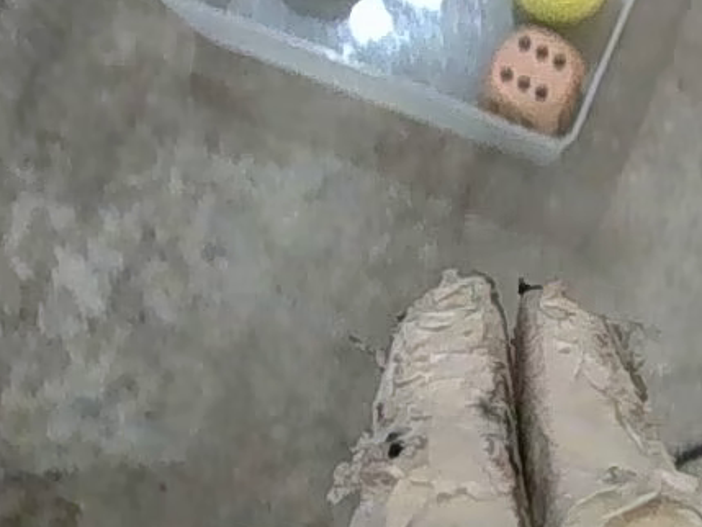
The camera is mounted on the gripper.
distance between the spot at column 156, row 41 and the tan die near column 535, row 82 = 24.9 cm
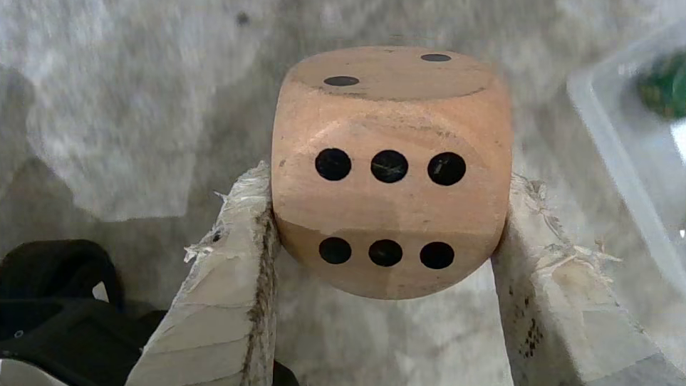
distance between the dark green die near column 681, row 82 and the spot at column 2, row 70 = 66.5 cm
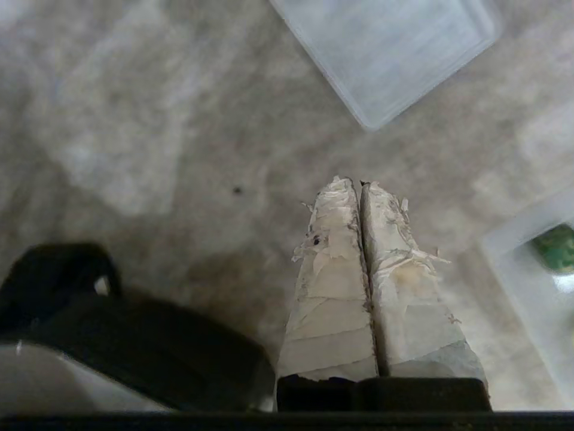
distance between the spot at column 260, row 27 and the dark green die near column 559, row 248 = 43.4 cm
